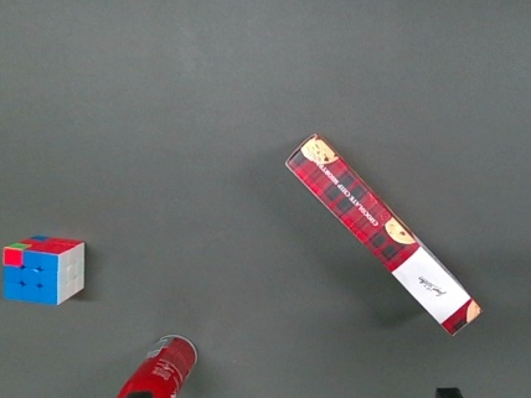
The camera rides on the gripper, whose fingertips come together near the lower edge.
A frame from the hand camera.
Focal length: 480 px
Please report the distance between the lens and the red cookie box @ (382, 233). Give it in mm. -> 449 mm
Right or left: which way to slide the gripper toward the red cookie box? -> Right
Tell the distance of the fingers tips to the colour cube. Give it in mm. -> 427 mm
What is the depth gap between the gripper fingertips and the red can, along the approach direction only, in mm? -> 296 mm
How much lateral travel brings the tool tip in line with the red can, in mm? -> 152 mm left
